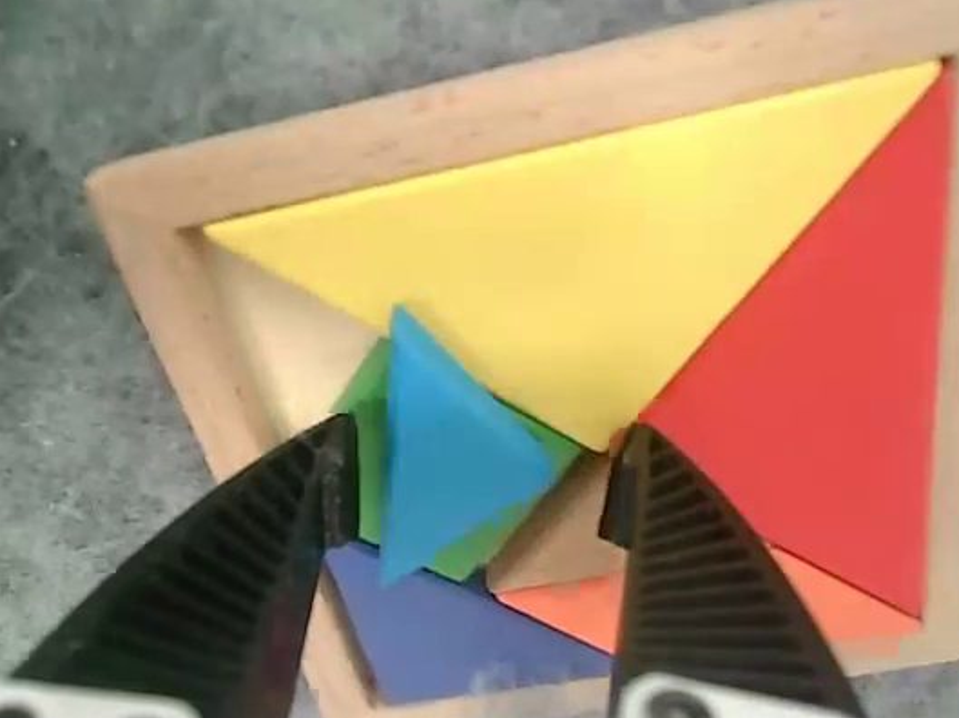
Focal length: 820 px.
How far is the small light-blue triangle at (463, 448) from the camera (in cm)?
11.8
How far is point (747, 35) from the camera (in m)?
0.100
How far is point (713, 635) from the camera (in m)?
0.084
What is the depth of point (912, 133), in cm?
10.4
